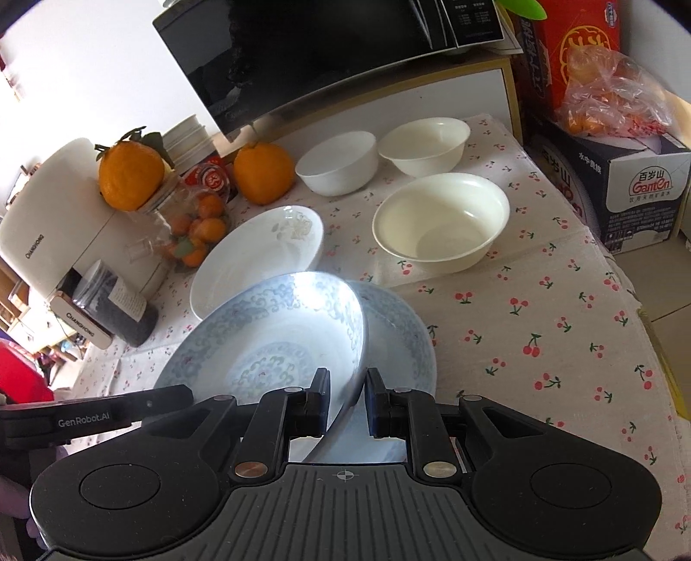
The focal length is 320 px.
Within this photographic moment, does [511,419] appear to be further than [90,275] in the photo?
No

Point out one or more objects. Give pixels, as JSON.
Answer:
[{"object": "bag", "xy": [613, 108]}]

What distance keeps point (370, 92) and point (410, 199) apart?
0.264 metres

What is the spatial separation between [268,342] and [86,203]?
389 millimetres

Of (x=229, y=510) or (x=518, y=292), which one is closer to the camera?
(x=229, y=510)

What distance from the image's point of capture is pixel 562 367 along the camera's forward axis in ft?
0.569

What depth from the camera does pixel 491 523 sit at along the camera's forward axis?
0.129 feet

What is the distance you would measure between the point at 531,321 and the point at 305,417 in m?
0.184

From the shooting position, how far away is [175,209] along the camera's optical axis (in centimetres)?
39.5

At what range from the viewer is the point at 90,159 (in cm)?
35.3

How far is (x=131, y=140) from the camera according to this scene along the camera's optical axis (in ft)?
1.088

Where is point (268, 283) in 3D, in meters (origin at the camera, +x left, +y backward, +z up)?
(0.052, -0.210, 0.010)

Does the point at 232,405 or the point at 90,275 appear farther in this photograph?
the point at 90,275

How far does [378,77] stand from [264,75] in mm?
193

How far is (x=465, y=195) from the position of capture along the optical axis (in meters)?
0.271

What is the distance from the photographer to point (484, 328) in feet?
0.713

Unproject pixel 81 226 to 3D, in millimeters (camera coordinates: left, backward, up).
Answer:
(377, -335, 102)

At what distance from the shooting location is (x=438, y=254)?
0.277 meters
